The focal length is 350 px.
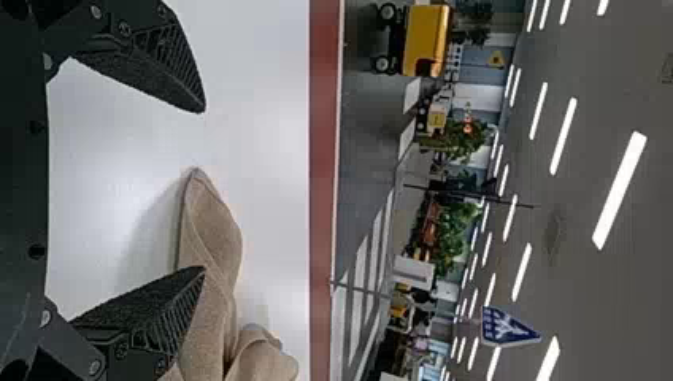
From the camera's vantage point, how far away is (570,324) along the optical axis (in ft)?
13.31

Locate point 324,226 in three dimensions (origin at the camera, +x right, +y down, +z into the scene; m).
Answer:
(-0.116, 0.356, 3.303)

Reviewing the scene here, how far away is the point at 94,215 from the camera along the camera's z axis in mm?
256

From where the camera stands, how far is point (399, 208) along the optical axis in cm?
774.3

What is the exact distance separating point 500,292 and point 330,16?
7640 mm

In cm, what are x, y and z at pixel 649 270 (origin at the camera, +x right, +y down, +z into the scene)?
(254.0, 66.3, 276.2)

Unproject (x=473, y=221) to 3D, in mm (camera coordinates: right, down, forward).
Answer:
(5523, 1307, 13822)

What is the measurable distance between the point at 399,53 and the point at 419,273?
16.341 ft

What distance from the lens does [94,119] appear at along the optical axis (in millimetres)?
244

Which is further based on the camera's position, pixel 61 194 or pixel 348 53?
pixel 348 53

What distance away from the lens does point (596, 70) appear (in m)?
4.70

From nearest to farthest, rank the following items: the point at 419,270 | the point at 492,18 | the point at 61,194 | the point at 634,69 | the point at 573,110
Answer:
the point at 61,194 < the point at 634,69 < the point at 573,110 < the point at 419,270 < the point at 492,18

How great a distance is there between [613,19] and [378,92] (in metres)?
3.22

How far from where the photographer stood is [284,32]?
441 millimetres

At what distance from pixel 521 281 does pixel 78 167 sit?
298.34 inches

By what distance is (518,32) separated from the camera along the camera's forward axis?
1235.9 centimetres

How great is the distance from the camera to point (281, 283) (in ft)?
1.83

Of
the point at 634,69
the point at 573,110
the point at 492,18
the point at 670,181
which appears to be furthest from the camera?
the point at 492,18

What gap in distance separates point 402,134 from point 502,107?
8.85 metres

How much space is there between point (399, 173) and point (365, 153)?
106.55 inches

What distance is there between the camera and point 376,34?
12.856 feet

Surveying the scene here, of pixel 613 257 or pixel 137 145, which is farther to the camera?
pixel 613 257

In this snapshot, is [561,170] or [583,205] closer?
[583,205]
